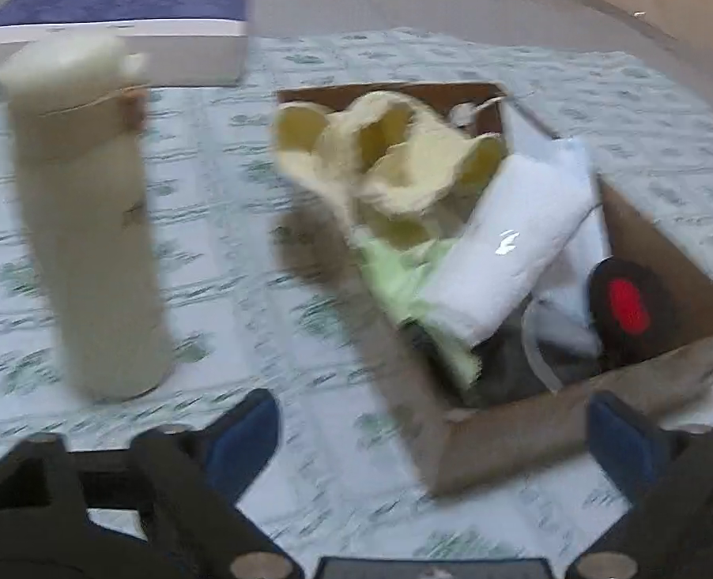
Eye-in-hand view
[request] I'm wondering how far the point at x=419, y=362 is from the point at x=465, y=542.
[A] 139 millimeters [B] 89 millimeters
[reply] B
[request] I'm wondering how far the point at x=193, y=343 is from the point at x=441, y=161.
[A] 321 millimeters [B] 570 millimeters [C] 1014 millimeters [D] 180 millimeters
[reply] D
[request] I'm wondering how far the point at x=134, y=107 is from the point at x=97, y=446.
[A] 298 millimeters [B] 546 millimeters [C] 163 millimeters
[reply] C
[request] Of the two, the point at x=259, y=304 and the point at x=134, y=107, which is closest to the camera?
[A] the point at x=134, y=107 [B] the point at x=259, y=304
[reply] A
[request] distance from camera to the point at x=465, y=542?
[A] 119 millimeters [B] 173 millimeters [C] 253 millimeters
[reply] C
